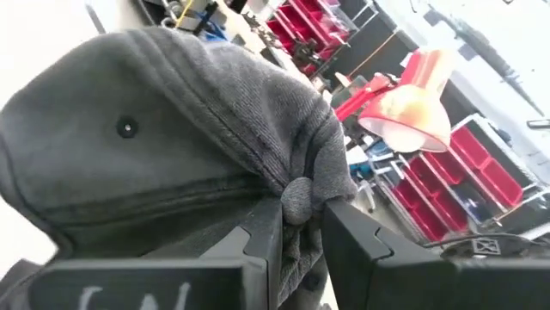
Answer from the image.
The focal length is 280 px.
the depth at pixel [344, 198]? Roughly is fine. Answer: I'd estimate 4 in.
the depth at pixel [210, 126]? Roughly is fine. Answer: I'd estimate 4 in.
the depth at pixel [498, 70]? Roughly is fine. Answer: I'd estimate 154 in.
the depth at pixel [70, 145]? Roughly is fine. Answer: I'd estimate 5 in.
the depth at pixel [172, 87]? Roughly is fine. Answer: I'd estimate 4 in.
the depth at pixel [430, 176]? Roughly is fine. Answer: I'd estimate 159 in.
